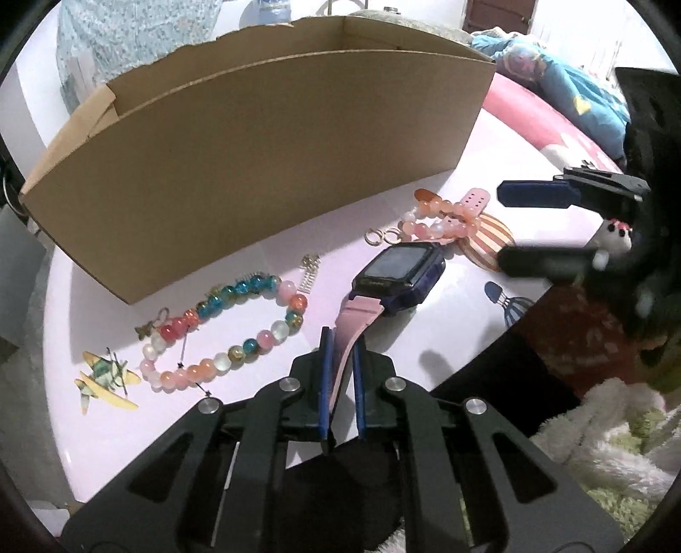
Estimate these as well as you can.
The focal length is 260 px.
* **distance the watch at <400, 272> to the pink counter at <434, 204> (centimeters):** 9
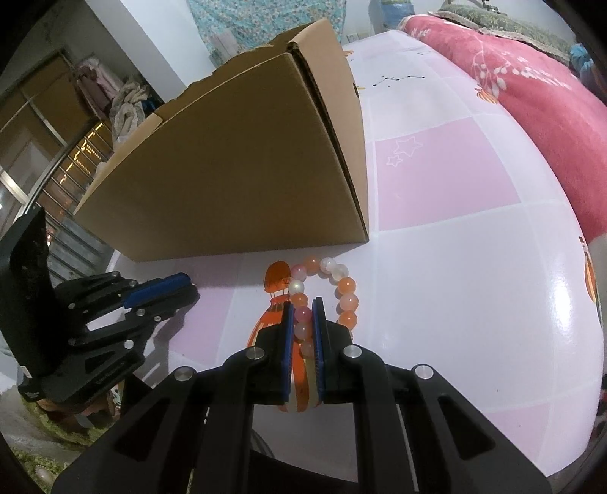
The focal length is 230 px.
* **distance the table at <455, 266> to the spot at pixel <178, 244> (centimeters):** 20
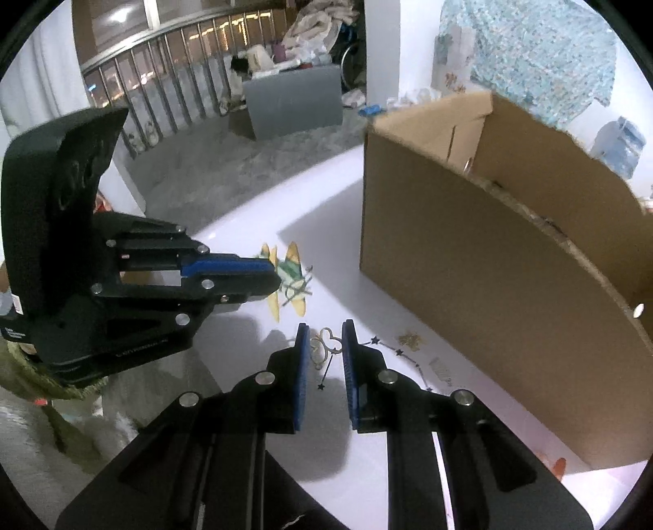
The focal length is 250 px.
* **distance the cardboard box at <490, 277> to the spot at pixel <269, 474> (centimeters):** 16
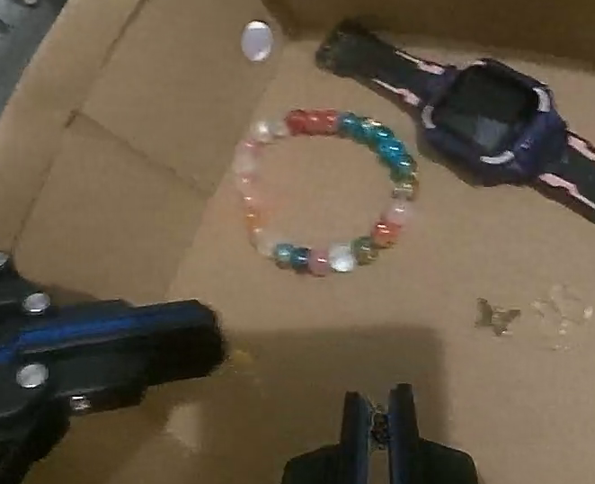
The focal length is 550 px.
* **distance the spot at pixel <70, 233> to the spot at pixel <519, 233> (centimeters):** 18
